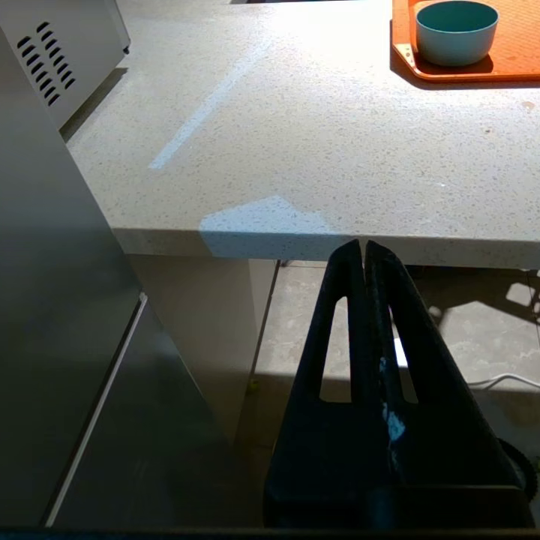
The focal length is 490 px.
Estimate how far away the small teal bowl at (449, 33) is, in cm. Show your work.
True size: about 9.8 cm
Edge pixels: (417, 33), (493, 33)
Apparent size = 493 - 417 = 76 px
Distance from the camera = focal length * true size / apparent size = 490 * 9.8 / 76 = 63.2 cm
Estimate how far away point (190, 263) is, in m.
0.786
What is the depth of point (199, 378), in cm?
85.2
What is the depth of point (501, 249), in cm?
45.8
